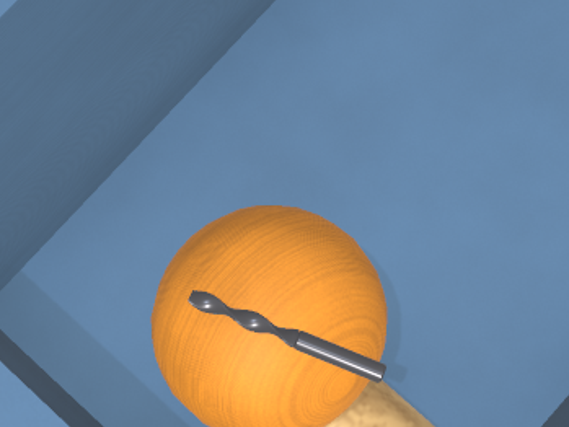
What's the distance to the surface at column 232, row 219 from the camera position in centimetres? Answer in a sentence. It's about 43.2 cm away.
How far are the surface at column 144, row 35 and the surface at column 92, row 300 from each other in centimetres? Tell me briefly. Just about 11.0 cm.
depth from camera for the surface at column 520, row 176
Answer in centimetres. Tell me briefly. About 53.5 cm.
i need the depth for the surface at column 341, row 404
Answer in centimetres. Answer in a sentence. It's roughly 43.4 cm from the lens.
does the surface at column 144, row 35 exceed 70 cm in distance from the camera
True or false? False.
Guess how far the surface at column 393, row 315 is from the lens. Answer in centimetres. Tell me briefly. Somewhere near 52.4 cm.
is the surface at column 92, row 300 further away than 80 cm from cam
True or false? False.
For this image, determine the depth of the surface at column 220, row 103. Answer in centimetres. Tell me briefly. About 54.5 cm.
